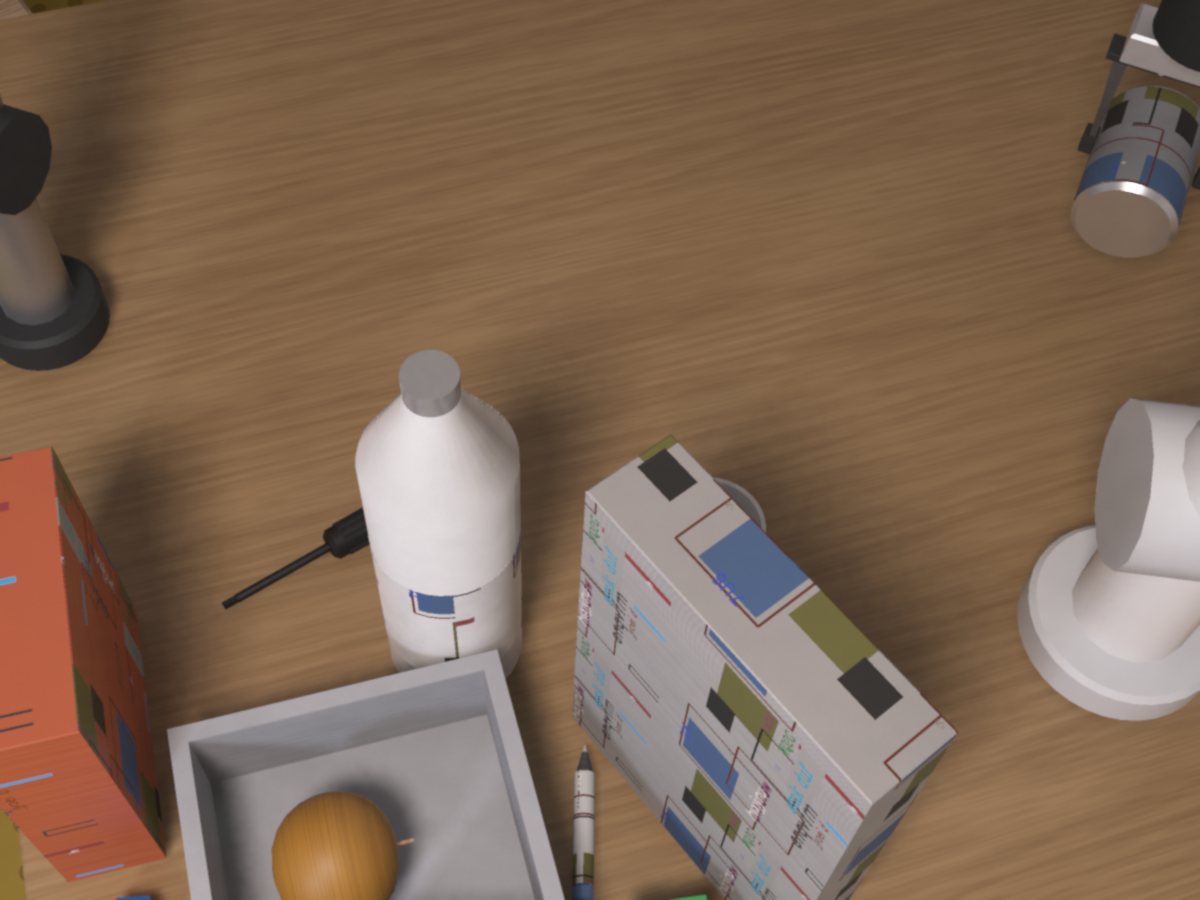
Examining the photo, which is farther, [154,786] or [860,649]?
[154,786]

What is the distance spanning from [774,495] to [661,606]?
35.6cm

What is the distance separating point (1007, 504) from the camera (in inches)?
42.48

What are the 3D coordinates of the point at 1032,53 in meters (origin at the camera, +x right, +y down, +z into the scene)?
(0.381, -0.349, 1.325)

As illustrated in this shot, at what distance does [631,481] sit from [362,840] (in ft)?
0.923

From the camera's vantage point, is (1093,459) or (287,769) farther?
(1093,459)

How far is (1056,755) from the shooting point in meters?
0.980

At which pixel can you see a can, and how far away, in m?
(1138, 173), 1.047 m

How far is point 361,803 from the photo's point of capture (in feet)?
2.873

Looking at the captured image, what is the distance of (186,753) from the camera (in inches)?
34.64

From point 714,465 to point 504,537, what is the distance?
290 millimetres

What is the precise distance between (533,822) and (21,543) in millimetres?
322

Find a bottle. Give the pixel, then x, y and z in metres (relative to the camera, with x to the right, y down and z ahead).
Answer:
[443,519], at (-0.081, 0.036, 0.783)

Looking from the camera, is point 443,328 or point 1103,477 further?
point 443,328

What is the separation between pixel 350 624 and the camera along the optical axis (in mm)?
1009

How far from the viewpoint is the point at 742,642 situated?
69.4 cm

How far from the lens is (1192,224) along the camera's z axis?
4.024 feet

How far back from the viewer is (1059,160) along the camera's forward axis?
1258mm

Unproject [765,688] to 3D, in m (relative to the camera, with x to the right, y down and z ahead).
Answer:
(0.075, 0.108, 0.683)
